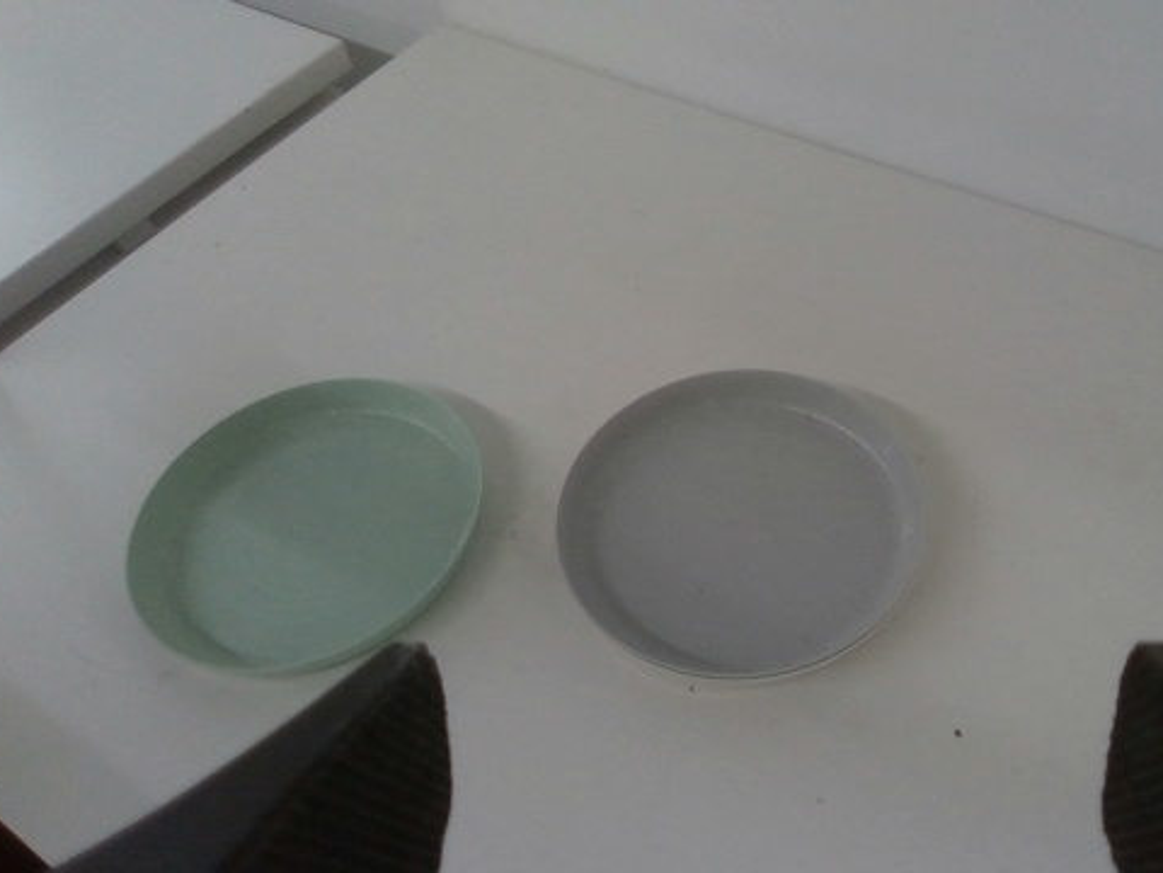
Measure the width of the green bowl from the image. The green bowl measures 0.181 m across.
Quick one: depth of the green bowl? The estimated depth of the green bowl from the camera is 0.588 m.
